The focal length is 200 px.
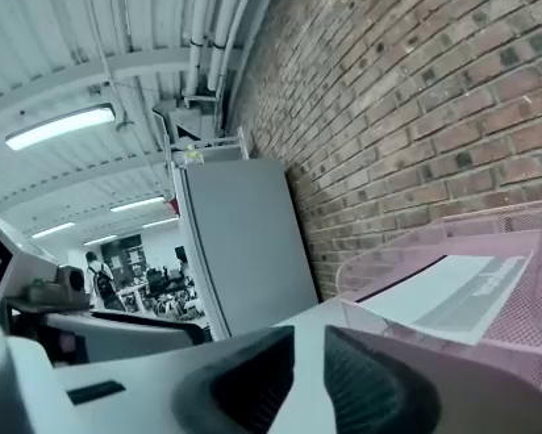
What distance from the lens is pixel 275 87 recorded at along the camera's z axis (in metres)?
1.065

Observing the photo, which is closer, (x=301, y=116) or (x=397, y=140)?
(x=397, y=140)

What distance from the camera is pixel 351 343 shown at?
7.6 cm

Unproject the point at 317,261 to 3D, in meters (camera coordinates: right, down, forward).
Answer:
(0.248, 0.238, 1.029)

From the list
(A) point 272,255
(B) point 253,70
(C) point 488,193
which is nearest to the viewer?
(C) point 488,193

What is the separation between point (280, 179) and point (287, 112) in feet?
1.210

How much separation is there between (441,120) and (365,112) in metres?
0.259

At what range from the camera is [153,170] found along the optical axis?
11.185 feet

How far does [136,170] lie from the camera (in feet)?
9.966

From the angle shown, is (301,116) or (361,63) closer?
(361,63)

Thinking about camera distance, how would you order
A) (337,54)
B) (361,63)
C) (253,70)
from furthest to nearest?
1. (253,70)
2. (337,54)
3. (361,63)

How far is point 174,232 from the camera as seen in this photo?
5156 mm

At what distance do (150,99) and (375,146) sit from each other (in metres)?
2.428

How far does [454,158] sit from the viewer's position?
339 millimetres

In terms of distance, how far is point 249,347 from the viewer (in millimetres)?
75

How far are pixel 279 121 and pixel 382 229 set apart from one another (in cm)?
85.4

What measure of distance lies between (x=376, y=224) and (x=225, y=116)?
2247 millimetres

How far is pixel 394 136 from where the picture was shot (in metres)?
0.485

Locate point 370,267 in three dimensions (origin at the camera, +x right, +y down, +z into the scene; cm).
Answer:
(13.7, 7.1, 24.7)

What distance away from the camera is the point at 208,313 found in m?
0.809

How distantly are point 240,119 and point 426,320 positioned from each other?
2.004m

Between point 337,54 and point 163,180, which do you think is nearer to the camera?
point 337,54

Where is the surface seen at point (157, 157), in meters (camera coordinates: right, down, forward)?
(-1.825, -0.949, 3.004)
